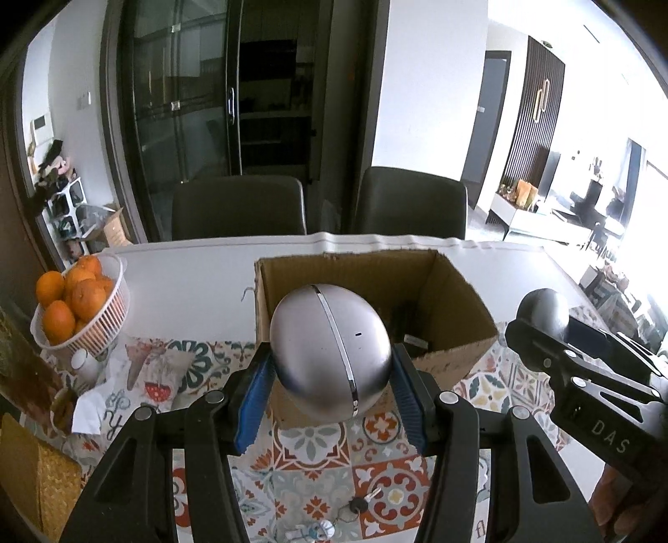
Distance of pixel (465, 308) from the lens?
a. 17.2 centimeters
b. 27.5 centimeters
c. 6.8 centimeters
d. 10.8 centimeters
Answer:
b.
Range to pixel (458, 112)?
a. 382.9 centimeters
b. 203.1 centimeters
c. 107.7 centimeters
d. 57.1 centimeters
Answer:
c.
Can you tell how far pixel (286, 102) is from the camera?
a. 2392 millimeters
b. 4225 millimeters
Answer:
a.
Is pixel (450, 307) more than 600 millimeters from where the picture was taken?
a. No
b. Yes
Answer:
a.
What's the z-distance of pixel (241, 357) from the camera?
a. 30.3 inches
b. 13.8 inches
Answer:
b.
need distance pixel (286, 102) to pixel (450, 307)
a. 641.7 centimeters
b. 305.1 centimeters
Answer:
b.
